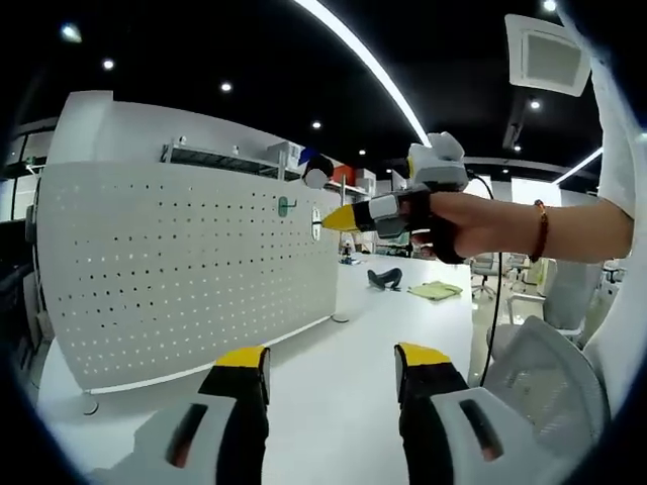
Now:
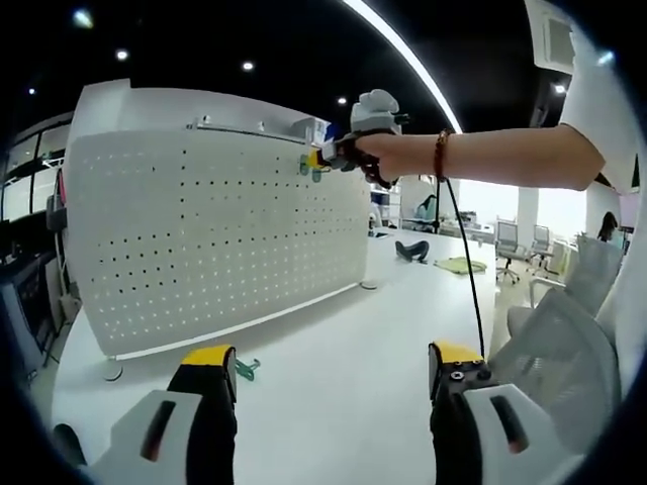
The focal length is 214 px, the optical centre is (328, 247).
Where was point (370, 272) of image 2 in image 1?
[341, 304]
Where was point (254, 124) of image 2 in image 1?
[229, 147]
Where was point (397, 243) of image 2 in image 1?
[369, 271]
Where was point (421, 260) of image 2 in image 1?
[394, 287]
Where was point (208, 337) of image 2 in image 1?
[190, 373]
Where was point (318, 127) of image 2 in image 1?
[292, 152]
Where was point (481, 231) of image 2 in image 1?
hidden
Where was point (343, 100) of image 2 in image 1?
[317, 124]
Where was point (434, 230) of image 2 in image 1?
[407, 254]
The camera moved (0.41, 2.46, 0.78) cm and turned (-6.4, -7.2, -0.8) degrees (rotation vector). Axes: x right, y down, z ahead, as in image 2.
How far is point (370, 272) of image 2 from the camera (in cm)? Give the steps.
Same point in image 1: (341, 304)
Lens distortion: small
Without the rotation = (341, 304) rotated by (6.4, 7.2, 0.8) degrees = (367, 280)
Shift in y = 280 − 272 = 8 px, too small to triangulate
Depth ≈ 78.3 cm
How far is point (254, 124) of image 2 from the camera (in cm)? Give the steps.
Same point in image 1: (229, 147)
Lens distortion: too large to triangulate
Depth ≈ 259.6 cm
